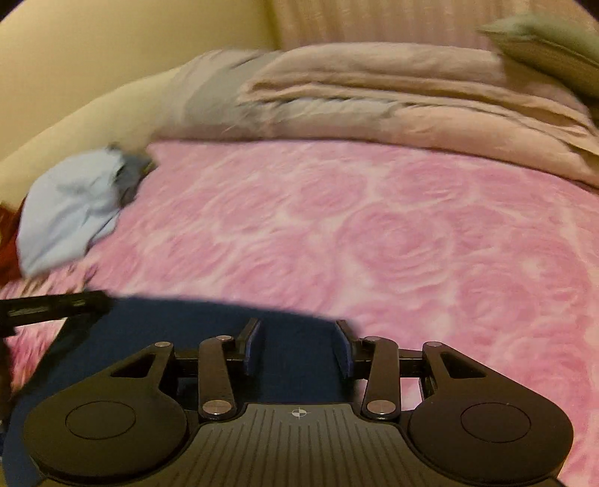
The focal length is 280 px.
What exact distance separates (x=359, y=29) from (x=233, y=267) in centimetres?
160.8

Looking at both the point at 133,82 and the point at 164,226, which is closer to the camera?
the point at 164,226

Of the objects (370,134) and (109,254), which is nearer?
(109,254)

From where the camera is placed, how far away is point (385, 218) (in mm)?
296

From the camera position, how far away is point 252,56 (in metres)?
0.79

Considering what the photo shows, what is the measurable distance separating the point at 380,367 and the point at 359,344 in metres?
0.02

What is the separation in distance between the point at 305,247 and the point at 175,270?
0.15 metres

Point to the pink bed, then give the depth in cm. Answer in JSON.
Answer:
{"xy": [374, 232], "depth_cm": 28.4}

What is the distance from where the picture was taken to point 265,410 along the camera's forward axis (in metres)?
0.06

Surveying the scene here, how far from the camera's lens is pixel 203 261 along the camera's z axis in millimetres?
295

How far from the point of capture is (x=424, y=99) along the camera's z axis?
37.5cm

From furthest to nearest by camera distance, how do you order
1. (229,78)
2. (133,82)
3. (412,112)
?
1. (133,82)
2. (229,78)
3. (412,112)

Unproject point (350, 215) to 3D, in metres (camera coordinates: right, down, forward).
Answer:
(0.057, -0.051, 0.310)

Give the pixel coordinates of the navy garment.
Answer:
(169,329)

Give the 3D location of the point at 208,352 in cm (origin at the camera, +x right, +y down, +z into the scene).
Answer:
(-3.0, 3.0, 8.5)

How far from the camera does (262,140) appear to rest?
567 mm

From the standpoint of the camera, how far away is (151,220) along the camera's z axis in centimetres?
40.5

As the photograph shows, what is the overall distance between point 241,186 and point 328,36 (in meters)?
1.48

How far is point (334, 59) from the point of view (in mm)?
426
